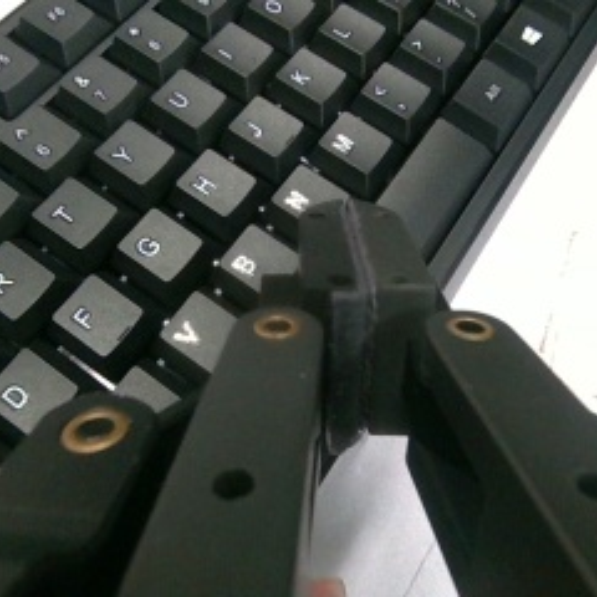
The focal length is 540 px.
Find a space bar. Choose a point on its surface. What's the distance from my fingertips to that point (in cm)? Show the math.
Where the fingertips would meet: pixel (330, 275), depth ≈ 10.8 cm
Space bar: pixel (439, 182), depth ≈ 12.5 cm
Forward = object depth − fingertip depth = 12.5 − 10.8 = 1.7 cm
Right of the fingertips ≈ 2.6 cm
Down from the fingertips ≈ -2.2 cm
Total distance = √(forward² + right² + down²) = √(1.7² + 2.6² + (-2.2)²) = 3.8 cm
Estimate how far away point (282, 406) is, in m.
0.064
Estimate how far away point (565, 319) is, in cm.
13.5
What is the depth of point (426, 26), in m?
0.140
